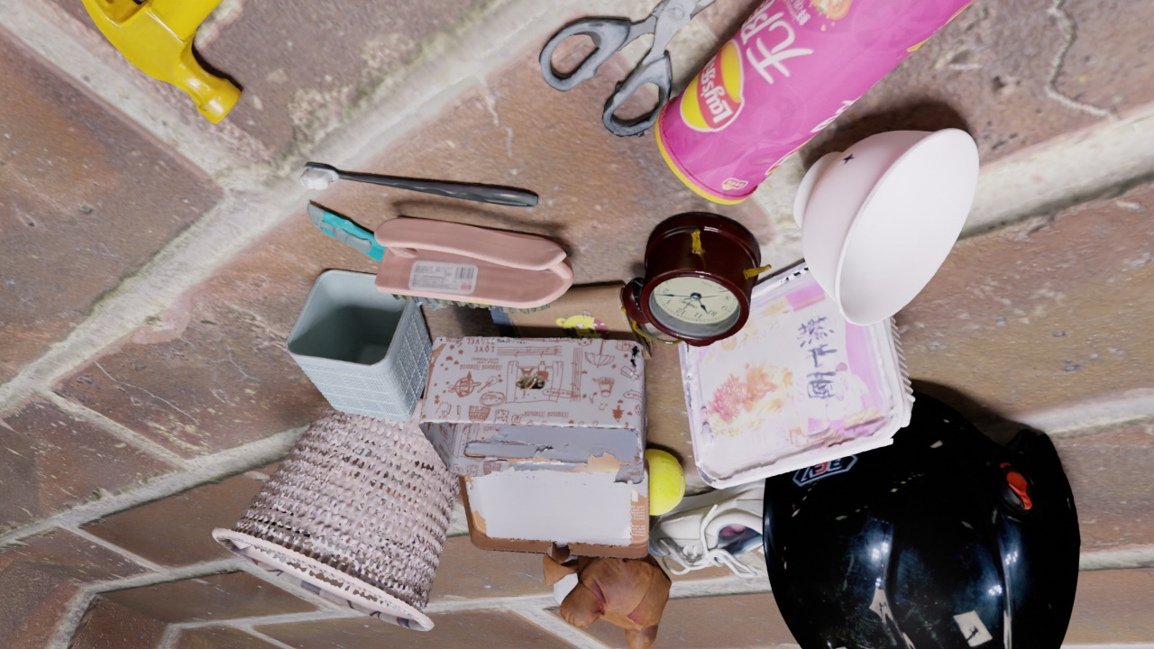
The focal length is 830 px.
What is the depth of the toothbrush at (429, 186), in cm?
59.8
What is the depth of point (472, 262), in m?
0.581
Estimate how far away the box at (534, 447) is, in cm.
73.3
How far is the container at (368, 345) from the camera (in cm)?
72.8
